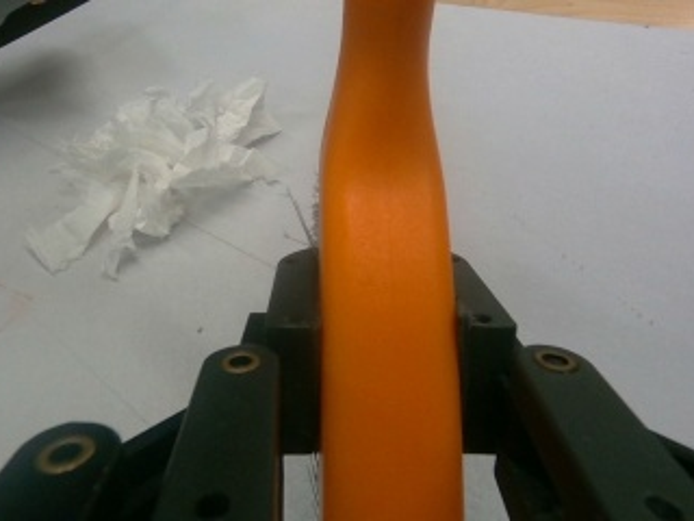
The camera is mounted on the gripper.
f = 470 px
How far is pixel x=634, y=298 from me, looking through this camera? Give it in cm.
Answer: about 20.1 cm
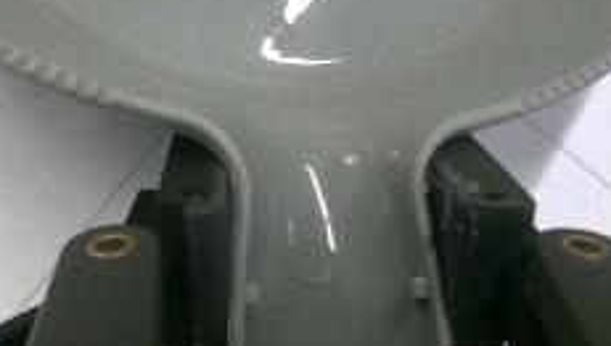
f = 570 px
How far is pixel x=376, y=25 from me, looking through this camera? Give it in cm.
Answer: about 11.8 cm
